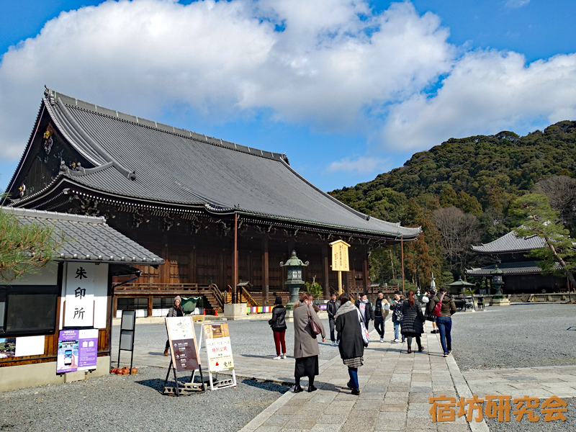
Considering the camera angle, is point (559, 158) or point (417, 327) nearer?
point (417, 327)

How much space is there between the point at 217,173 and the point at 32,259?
2598 centimetres

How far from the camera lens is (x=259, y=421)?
5438 millimetres

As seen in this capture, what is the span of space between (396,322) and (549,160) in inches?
2607

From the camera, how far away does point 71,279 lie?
8.44 meters

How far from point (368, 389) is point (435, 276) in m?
46.4

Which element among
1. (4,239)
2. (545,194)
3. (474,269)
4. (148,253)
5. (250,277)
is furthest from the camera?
(545,194)

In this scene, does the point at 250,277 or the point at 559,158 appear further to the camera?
the point at 559,158

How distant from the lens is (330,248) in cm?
3244

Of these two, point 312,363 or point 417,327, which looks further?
point 417,327

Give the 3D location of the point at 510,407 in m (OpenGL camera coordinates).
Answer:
(2.69, -2.33, -5.59)

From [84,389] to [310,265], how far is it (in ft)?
83.4

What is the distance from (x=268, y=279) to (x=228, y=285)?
2.38 metres

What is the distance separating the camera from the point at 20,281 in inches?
305

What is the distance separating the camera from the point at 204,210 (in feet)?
75.2

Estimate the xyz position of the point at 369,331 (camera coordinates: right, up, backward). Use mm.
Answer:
(2951, -4210, -16781)

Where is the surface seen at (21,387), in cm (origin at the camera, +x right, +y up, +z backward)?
(-442, -284, -765)

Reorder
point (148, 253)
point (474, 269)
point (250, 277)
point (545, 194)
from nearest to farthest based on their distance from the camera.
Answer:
1. point (148, 253)
2. point (250, 277)
3. point (474, 269)
4. point (545, 194)

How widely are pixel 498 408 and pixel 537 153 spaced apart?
75997 millimetres

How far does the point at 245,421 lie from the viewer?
5652 mm

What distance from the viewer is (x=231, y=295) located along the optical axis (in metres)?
24.7

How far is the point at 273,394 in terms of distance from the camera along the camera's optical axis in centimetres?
707

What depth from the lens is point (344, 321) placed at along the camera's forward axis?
267 inches
